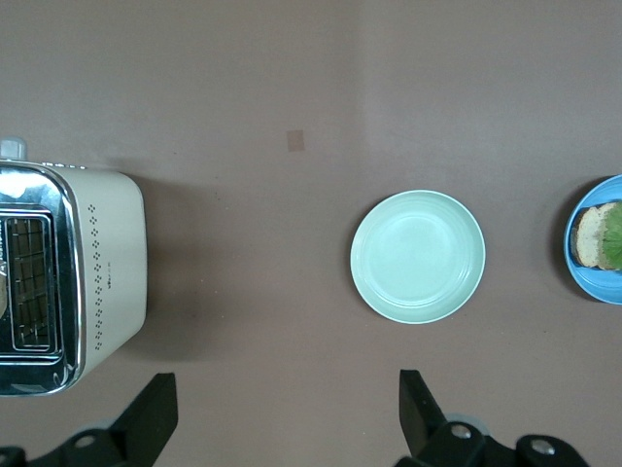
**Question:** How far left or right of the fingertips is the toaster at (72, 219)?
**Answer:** 23.5cm left

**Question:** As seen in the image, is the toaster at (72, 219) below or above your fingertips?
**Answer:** above

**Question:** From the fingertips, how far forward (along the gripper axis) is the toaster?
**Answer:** 22.0cm

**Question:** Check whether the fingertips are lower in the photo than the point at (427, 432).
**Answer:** no

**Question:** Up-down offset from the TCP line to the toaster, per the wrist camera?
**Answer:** 6.2cm up

